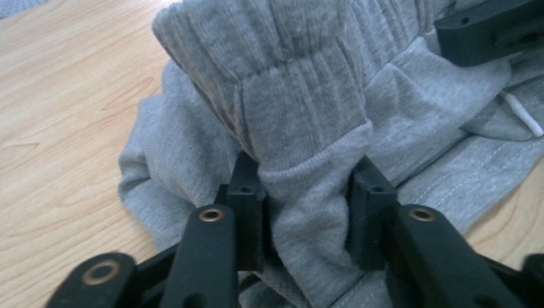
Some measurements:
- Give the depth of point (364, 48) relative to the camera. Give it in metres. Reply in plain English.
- From where the picture was taken, point (364, 48) is about 0.096 metres away.
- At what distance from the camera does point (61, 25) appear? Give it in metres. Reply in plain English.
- Along the camera's viewing axis, point (61, 25) is 0.237 metres out.
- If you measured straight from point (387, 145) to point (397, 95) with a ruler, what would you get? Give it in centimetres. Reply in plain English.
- As the crow flies, point (387, 145) to point (397, 95) is 1.8 centimetres.
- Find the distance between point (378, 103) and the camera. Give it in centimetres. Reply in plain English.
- Looking through the camera, point (378, 103) is about 9.8 centimetres away.
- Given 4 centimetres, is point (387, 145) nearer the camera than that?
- no
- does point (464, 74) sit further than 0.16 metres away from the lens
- no
